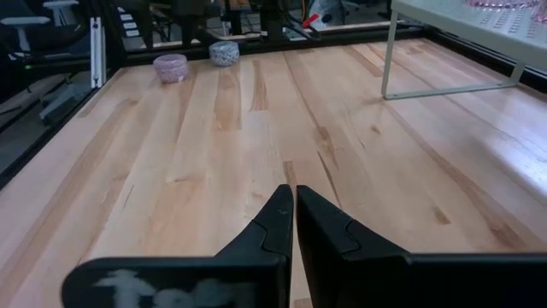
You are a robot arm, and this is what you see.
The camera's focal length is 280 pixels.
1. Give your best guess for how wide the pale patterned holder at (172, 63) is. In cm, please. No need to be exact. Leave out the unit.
6
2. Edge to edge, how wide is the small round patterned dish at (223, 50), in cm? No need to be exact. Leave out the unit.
6
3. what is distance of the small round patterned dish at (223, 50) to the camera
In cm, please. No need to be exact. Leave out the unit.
58
